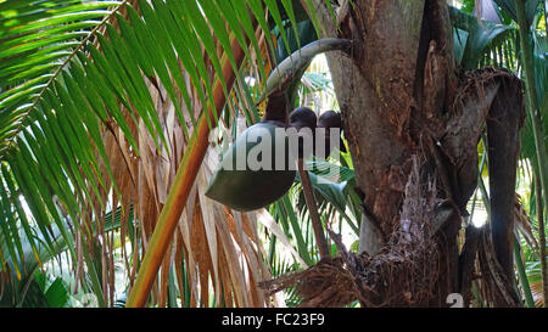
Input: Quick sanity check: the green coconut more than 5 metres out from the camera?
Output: No
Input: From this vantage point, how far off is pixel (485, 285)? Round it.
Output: 3.4 metres
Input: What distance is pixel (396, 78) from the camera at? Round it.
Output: 3.4 metres
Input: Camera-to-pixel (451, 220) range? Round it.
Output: 3.3 metres
